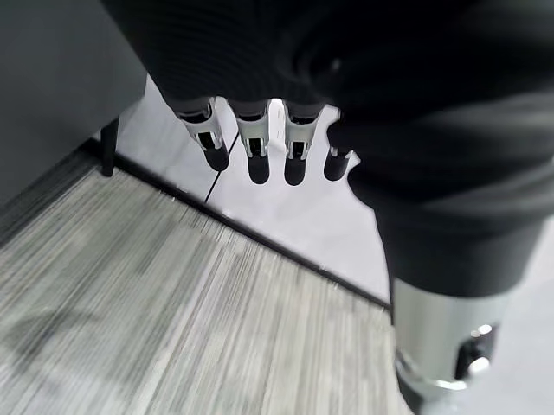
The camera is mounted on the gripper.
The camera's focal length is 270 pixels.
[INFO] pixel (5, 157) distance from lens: 29.2 cm
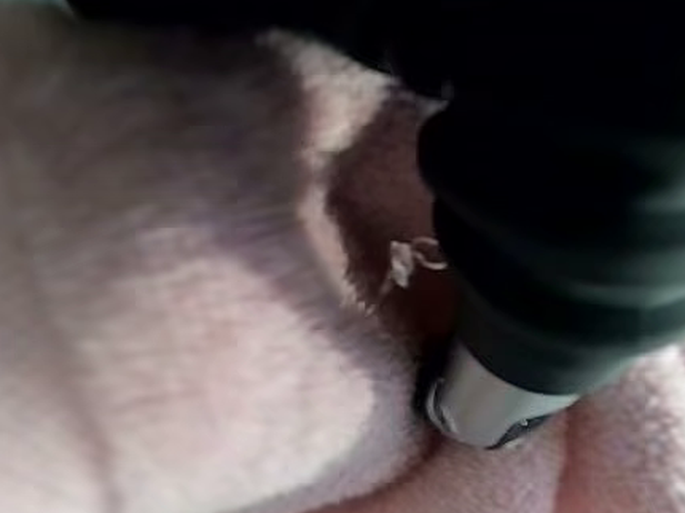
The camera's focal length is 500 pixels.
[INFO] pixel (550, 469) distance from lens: 8.3 cm
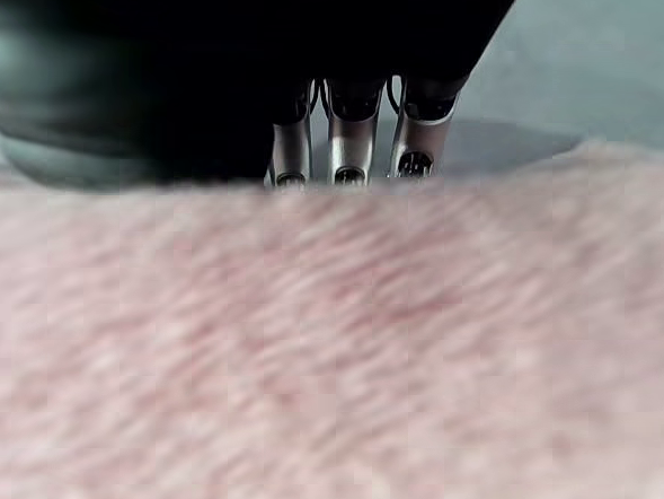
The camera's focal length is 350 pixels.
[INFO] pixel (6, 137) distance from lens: 7.1 cm
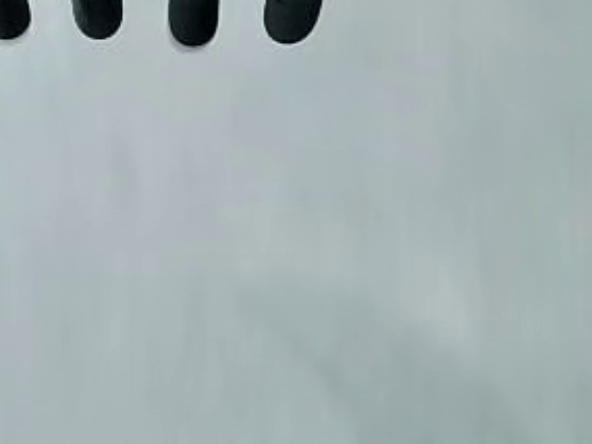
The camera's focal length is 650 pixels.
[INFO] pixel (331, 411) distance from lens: 33.6 cm
